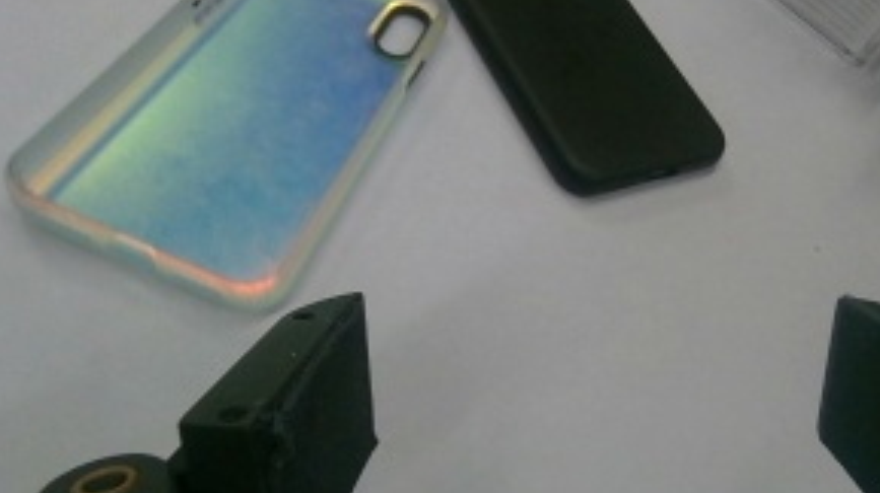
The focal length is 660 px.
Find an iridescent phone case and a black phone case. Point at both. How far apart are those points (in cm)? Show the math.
Iridescent phone case: pixel (226, 126), depth ≈ 20.2 cm
Black phone case: pixel (586, 62), depth ≈ 25.2 cm
Gap in the image plane ≈ 12.1 cm
Depth gap = 25.2 - 20.2 = 5.0 cm
Straight-line distance = √(gap in the image plane² + depth gap²) = √(12.1² + 5.0²) = 13.1 cm
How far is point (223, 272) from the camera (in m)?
0.179
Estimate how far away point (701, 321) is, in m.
0.224
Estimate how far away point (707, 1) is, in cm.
31.6
